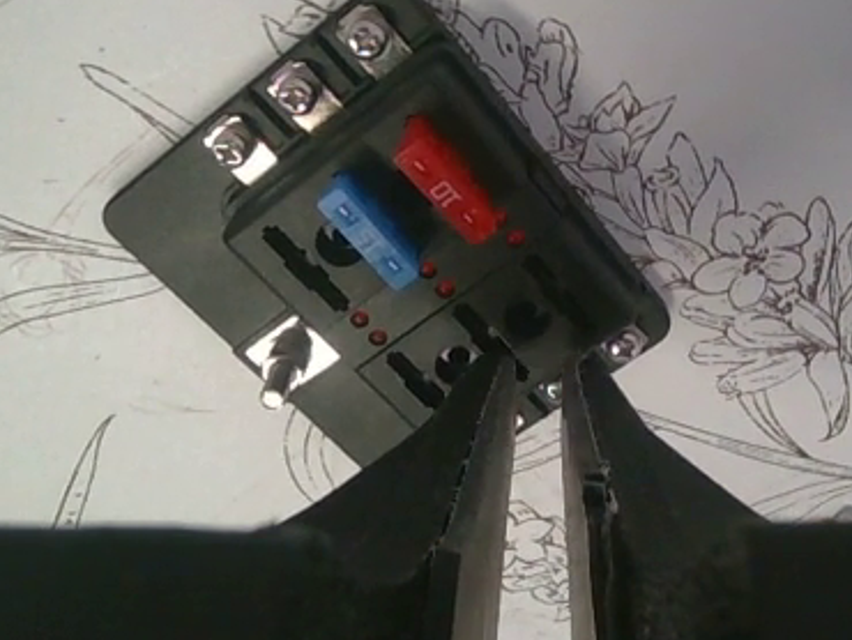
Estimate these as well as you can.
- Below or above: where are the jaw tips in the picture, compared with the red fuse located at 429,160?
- In the picture, the jaw tips are below the red fuse located at 429,160.
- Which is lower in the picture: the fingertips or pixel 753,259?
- The fingertips are lower in the picture.
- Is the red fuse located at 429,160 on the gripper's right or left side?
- My answer: left.
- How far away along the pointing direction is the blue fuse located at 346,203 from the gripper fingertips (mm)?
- Still 17 millimeters.
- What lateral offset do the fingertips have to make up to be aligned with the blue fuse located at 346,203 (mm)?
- I'd say 26 millimeters left.
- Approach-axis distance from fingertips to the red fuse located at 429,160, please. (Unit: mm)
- Still 21 millimeters.
